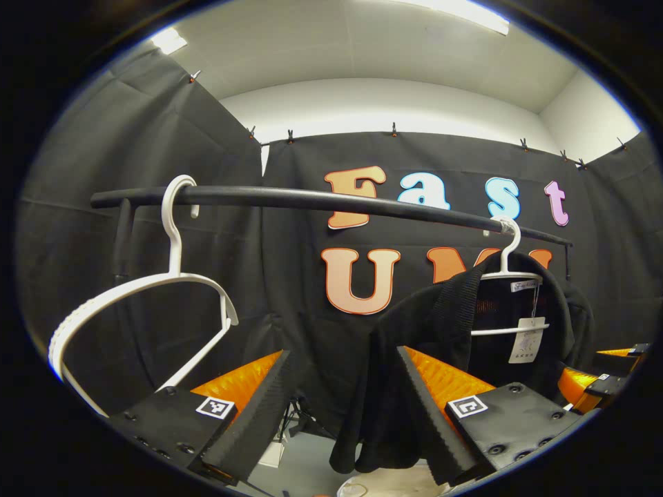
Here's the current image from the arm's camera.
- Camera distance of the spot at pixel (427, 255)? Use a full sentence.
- The camera is separated from the spot at pixel (427, 255) by 32.5 inches.
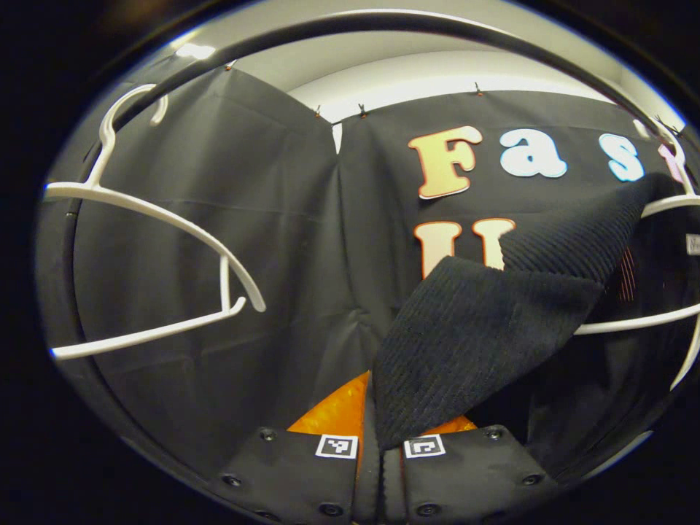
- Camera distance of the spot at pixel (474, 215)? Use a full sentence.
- The camera is separated from the spot at pixel (474, 215) by 24.5 inches.
